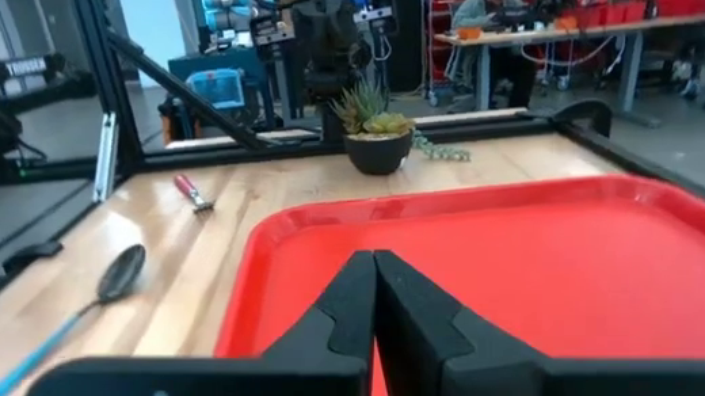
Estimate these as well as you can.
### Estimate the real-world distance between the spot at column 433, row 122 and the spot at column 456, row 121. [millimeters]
Close to 40 millimeters.

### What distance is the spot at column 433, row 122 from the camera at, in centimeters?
Estimated at 79.8 centimeters.

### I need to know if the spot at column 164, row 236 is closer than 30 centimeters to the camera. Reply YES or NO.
NO.

